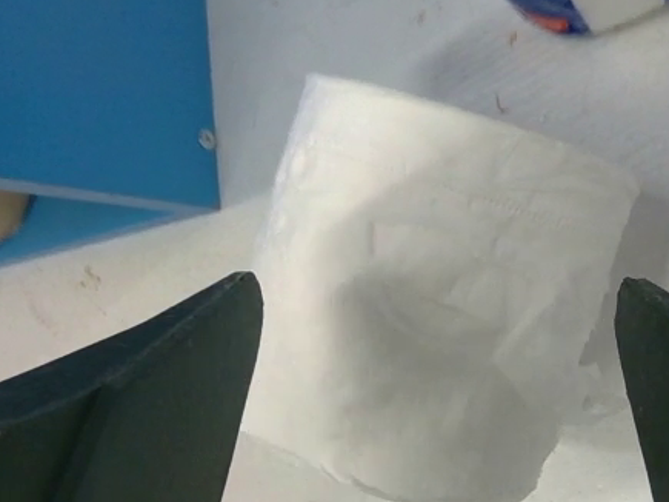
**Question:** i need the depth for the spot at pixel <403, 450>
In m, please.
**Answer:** ~0.167 meters

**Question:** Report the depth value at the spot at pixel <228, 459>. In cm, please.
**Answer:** ~13.5 centimeters

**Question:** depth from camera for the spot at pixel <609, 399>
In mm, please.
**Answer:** ~232 millimeters

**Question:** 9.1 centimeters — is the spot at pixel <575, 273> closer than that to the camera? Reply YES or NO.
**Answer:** NO

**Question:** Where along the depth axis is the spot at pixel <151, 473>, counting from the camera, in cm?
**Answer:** ~10.2 centimeters

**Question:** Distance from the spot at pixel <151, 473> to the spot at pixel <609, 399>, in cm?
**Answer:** ~18.2 centimeters

